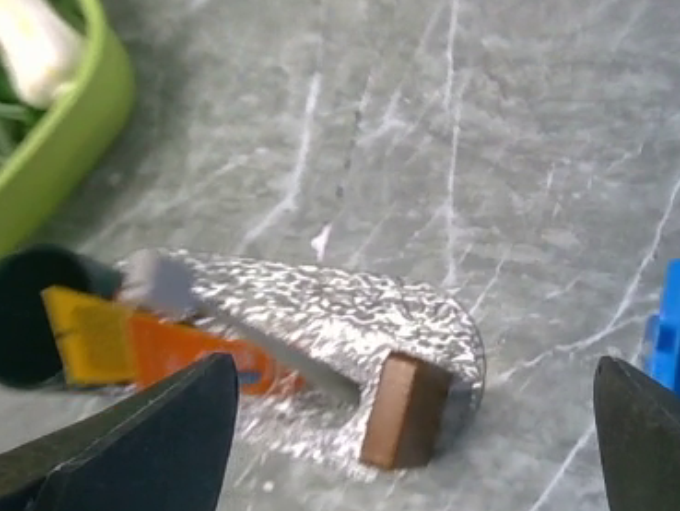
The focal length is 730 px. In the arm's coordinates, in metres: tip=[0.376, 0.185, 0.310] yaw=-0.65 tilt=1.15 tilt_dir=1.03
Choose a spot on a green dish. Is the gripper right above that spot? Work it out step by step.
Green dish: pixel (78, 130)
Where the gripper would land: (556, 443)
Error right in the image ≈ -0.307 m
Error up in the image ≈ 0.207 m
Image right, in the arm's axes = (cos(yaw), sin(yaw)) = (cos(-0.65), sin(-0.65)) = (0.796, -0.605)
Image up, in the arm's axes = (-sin(yaw), cos(yaw)) = (0.605, 0.796)
Move = error right × image right + error up × image up = -0.307 × (0.796, -0.605) + 0.207 × (0.605, 0.796) = (-0.119, 0.351) m
Target = tip + move = (0.376, 0.185) + (-0.119, 0.351) = (0.257, 0.536) m
Length of the move = √((-0.119)² + 0.351²) = 0.371 m
Lined up (within 0.02 m)? 0.371 ≥ 0.02, so no
